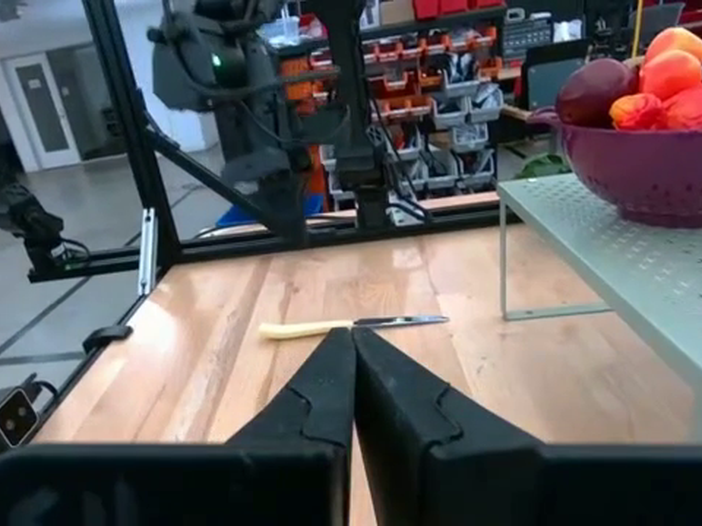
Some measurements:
Q: From where this photo was taken, how far away is the fruit @ x=603, y=81? Give it in m. Reply in plain English.
A: It's 0.298 m away.
Q: narrower than 0.08 m, the fruit @ x=603, y=81? Return a boolean.
A: True
Q: Measure the fruit @ x=603, y=81 to the dark red colander bowl @ x=677, y=177, straight line. Give it in m. Reply in plain English.
A: About 0.076 m apart.
Q: I want to know how far the dark red colander bowl is from the camera. Give it in m. Reply in plain English.
A: Approximately 0.270 m.
